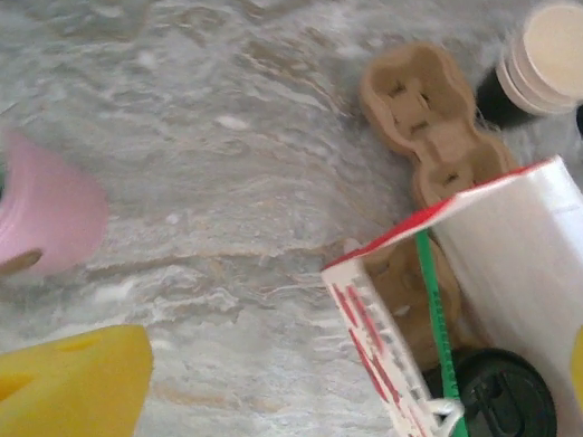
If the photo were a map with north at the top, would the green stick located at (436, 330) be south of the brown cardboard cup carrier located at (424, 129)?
yes
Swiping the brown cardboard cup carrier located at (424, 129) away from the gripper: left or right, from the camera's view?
right
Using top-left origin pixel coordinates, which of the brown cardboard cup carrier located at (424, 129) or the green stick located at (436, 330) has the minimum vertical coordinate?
the brown cardboard cup carrier
